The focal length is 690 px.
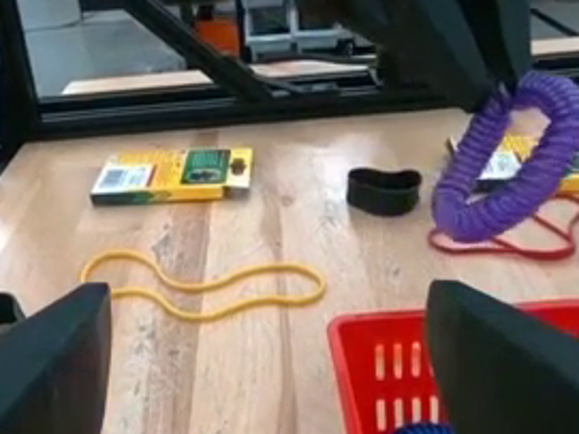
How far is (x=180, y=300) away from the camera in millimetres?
391

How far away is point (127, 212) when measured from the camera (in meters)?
0.49

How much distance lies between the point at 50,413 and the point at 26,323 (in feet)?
0.05

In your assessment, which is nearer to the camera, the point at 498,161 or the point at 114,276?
the point at 114,276

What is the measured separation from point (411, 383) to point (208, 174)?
27.4cm

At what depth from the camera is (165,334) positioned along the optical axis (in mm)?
364

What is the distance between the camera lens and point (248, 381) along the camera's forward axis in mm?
331

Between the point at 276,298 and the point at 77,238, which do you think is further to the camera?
the point at 77,238

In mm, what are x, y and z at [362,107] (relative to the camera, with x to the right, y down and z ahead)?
(62, -98, 631)

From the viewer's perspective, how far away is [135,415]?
31.3 cm

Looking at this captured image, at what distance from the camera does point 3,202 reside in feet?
1.70

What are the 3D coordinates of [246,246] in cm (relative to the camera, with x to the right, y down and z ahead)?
(-2.9, 1.9, 44.1)

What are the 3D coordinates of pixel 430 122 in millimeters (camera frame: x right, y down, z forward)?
(117, -81, 606)

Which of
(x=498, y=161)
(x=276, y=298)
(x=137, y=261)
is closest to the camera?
(x=276, y=298)

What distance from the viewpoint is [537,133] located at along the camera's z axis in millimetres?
573

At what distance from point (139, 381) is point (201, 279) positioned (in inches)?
3.59

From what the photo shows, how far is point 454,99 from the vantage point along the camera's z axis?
0.672 feet

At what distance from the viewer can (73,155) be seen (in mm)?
593

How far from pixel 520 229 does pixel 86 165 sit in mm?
342

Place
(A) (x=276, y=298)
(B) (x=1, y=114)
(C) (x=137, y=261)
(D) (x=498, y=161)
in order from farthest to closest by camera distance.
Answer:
1. (B) (x=1, y=114)
2. (D) (x=498, y=161)
3. (C) (x=137, y=261)
4. (A) (x=276, y=298)

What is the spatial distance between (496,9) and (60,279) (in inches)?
12.03

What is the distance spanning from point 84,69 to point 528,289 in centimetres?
337.5

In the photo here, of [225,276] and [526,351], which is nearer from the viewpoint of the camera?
[526,351]
